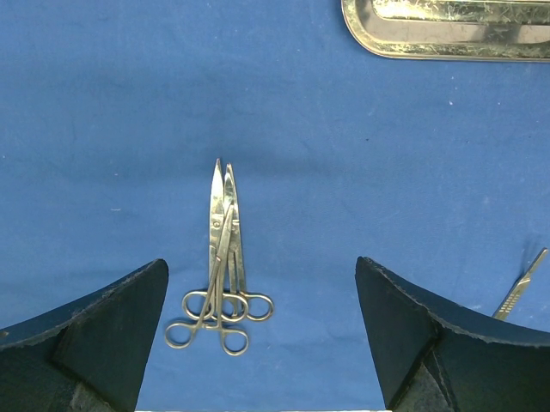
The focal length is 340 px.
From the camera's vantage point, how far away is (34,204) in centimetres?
23.5

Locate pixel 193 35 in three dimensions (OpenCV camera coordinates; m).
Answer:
(-0.053, -0.106, 0.202)

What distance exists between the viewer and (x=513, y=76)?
22.0 cm

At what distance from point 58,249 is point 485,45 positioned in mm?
329

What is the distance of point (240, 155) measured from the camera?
0.754ft

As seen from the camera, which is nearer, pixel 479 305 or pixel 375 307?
pixel 375 307

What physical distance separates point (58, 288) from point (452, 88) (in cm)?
32.5

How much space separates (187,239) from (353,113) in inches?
5.84

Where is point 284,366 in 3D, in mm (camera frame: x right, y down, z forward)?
(4, 142, 300)

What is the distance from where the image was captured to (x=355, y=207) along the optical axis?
0.247 meters

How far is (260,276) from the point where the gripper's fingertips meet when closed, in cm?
12.1

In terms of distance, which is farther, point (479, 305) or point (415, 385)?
point (479, 305)

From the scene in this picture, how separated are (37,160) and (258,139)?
0.151 m

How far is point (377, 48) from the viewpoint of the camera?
0.682 feet

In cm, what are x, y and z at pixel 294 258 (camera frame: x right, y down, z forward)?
(1.1, 3.9, 26.0)

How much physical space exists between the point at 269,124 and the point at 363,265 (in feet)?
0.412

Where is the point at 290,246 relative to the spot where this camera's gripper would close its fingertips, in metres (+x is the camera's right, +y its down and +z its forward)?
(0.015, 0.005, 0.108)

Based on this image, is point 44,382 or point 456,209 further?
point 456,209

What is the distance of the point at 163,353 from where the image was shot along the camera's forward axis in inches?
11.36

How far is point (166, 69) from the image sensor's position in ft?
0.683

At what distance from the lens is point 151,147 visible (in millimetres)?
225

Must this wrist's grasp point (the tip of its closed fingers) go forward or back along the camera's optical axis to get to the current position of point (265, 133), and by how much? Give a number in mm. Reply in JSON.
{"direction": "forward", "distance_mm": 77}

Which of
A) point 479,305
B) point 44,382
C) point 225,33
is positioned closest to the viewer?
point 44,382

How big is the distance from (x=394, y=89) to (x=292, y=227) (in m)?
0.117

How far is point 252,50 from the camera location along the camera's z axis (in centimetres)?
20.7

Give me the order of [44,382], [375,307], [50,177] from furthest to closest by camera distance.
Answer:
[50,177]
[375,307]
[44,382]

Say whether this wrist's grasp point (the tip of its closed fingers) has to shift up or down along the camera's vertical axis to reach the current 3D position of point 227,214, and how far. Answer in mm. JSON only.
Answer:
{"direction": "up", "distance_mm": 21}
